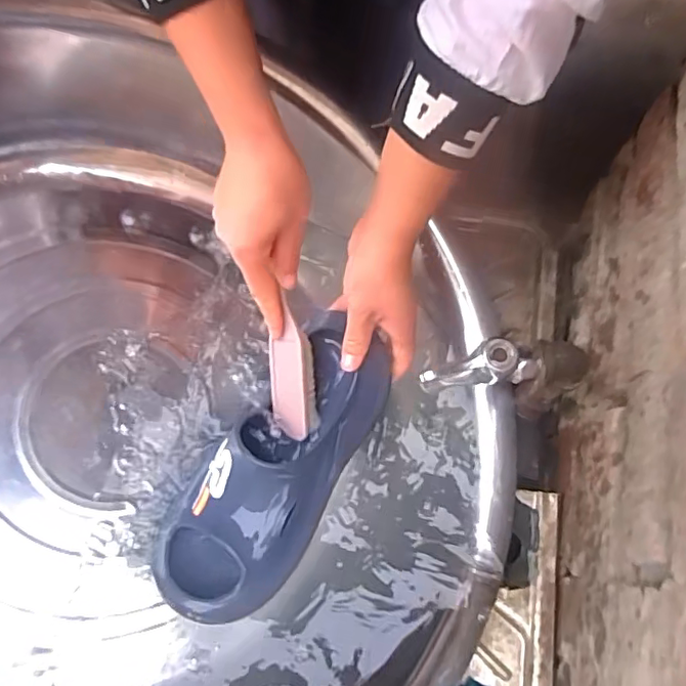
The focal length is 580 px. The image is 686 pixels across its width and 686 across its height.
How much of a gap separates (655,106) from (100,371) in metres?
0.521

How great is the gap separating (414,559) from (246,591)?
0.139 metres

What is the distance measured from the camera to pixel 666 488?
358 mm

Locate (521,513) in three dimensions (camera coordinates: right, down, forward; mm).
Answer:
(153, 146, 499)

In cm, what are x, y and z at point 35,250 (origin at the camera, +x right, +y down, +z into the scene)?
(-26.7, -8.0, 50.7)

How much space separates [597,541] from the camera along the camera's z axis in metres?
0.435

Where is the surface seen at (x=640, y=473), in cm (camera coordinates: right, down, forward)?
(19.8, 8.7, 38.9)

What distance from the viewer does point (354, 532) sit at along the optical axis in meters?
0.503

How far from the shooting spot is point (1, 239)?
1.632ft

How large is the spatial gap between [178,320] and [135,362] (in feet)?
0.183

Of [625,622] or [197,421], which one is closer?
[625,622]

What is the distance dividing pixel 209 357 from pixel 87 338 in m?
0.106

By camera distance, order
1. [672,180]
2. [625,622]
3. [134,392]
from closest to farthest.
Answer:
1. [625,622]
2. [672,180]
3. [134,392]

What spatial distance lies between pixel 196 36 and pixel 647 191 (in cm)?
35.8

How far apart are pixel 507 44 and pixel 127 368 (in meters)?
0.394

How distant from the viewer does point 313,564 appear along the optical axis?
49.4cm

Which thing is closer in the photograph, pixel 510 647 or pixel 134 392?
pixel 510 647

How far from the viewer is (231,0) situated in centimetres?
35.8

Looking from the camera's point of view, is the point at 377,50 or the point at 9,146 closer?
the point at 9,146

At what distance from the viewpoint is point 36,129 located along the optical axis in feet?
1.586

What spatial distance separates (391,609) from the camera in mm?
470

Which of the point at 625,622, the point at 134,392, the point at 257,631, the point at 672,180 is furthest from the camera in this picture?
the point at 134,392

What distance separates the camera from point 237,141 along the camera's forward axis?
0.399 metres
